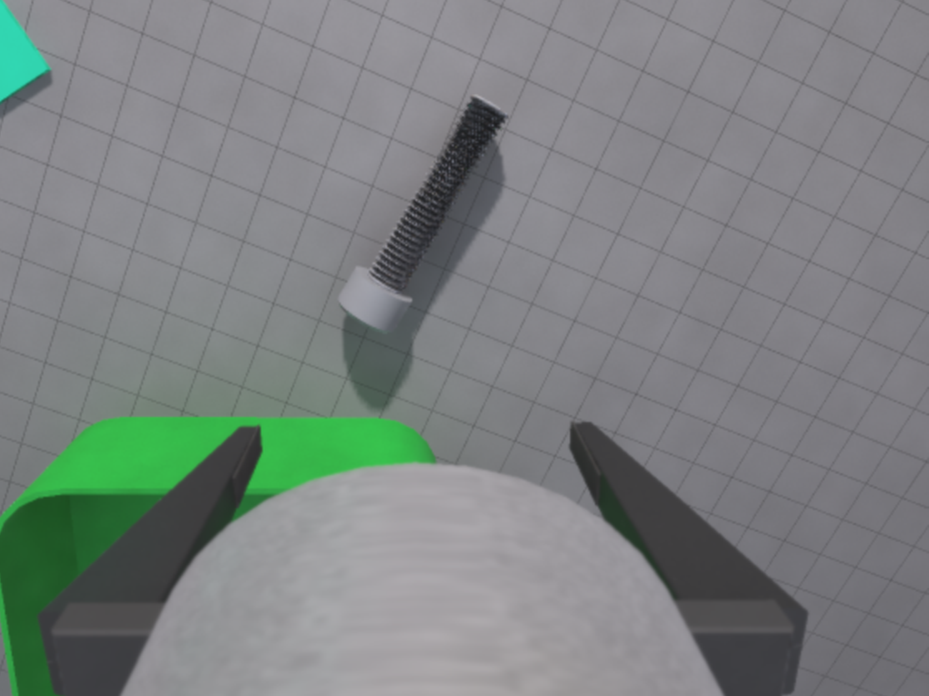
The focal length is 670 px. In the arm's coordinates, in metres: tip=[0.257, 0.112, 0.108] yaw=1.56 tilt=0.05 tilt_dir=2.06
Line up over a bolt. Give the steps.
Bolt: at (407, 243)
Where the gripper would land: (400, 312)
Gap right in the picture ≈ 0.003 m
Gap up in the picture ≈ 0.031 m
Picture right, in the arm's axes = (cos(yaw), sin(yaw)) = (cos(1.56), sin(1.56)) = (0.011, 1.000)
Picture up, in the arm's axes = (-sin(yaw), cos(yaw)) = (-1.000, 0.011)
Move = gap right × picture right + gap up × picture up = 0.003 × (0.011, 1.000) + 0.031 × (-1.000, 0.011) = (-0.031, 0.003) m
New position = tip + move = (0.257, 0.112) + (-0.031, 0.003) = (0.226, 0.115) m
Distance to move = √((-0.031)² + 0.003²) = 0.031 m
Lined up already (within 0.02 m)? 0.031 ≥ 0.02, so no
